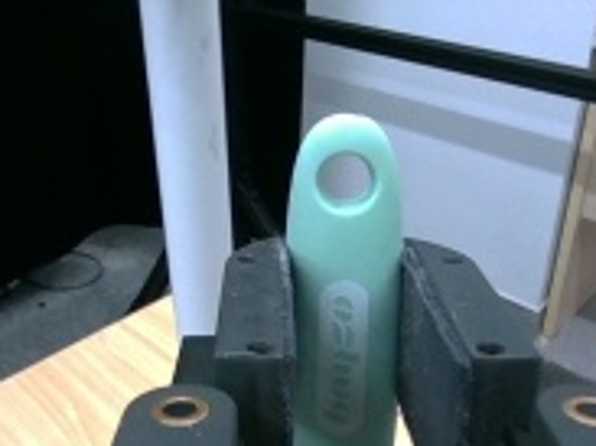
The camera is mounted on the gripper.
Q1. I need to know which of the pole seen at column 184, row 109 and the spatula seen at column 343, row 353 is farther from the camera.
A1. pole

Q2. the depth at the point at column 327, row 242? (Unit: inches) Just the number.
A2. 3.9

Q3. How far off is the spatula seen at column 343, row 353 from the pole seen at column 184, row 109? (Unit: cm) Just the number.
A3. 9.4

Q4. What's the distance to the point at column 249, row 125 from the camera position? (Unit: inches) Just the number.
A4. 68.5

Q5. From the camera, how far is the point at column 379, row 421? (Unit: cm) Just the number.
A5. 11.7

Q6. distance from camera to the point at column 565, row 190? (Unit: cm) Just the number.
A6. 149.2

